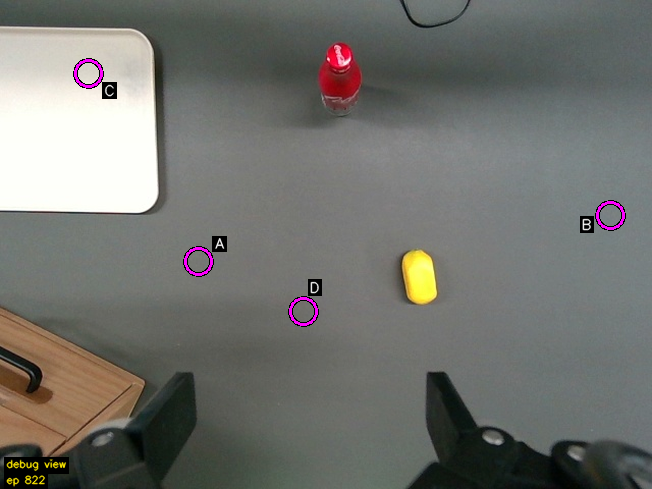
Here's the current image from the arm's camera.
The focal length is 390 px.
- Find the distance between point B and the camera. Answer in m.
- That's 0.591 m.
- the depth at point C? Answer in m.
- It's roughly 0.580 m from the lens.
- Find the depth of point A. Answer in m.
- Close to 0.614 m.
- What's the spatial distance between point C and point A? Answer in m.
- That's roughly 0.323 m.
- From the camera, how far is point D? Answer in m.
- Somewhere near 0.620 m.
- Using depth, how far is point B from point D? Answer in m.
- Looks like 0.493 m.
